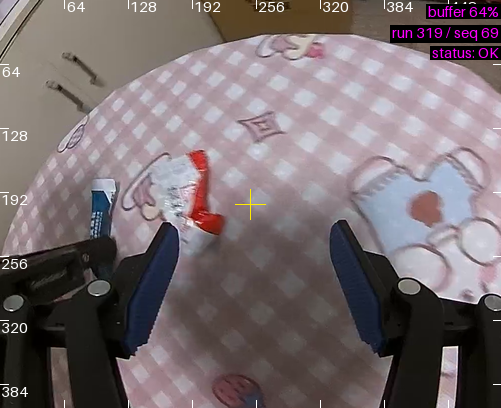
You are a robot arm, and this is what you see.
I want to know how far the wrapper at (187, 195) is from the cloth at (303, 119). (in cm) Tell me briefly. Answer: ~9.2 cm
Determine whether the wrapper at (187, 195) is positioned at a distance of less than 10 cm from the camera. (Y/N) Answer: N.
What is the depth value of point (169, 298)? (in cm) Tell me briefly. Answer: Roughly 19.1 cm.
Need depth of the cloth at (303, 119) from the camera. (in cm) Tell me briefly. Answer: 19.4 cm from the camera.
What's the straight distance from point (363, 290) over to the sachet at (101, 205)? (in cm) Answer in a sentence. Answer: I'd say 20.0 cm.
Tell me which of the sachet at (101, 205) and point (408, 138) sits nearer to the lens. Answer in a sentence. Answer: Point (408, 138) is in front.
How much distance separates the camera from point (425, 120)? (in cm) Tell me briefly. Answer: About 16.5 cm.
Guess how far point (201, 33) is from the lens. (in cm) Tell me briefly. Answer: 89.7 cm or so.
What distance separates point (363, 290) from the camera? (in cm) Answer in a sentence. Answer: The depth is 8.6 cm.
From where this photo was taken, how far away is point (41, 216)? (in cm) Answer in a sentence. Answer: It's 25.7 cm away.
